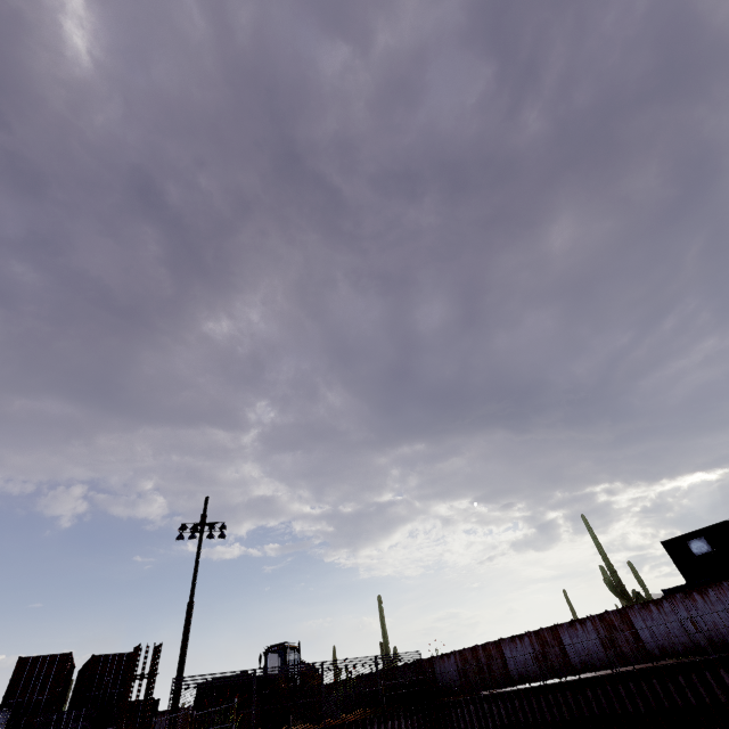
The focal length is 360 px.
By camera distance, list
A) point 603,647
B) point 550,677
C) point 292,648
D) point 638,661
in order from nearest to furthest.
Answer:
point 638,661 → point 603,647 → point 550,677 → point 292,648

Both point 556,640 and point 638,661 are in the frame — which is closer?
point 638,661

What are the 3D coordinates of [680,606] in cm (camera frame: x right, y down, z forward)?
(1489, 1140, 1717)

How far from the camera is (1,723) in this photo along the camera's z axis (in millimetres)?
17094

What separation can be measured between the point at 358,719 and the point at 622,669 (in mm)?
14362

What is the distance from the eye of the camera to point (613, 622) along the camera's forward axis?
18875 mm

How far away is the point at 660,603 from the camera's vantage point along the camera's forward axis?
699 inches

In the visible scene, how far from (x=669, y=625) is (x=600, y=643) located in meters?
3.47

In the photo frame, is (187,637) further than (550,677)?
No

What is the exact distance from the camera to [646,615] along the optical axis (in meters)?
18.0

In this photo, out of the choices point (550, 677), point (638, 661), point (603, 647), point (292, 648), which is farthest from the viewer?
point (292, 648)

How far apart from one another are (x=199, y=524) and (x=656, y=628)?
79.6 ft

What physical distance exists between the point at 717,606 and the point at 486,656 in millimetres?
13044

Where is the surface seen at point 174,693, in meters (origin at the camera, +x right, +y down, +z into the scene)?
(-8.44, 14.62, 16.22)

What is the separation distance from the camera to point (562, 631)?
67.2 feet

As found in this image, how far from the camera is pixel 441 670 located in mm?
25141

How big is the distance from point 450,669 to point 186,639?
691 inches

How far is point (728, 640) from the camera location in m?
15.7

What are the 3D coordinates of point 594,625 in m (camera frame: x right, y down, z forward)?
(12.25, 13.95, 19.45)

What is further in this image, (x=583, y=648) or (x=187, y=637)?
(x=583, y=648)

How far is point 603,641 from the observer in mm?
17344

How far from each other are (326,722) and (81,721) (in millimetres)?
13373

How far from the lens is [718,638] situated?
15945 mm
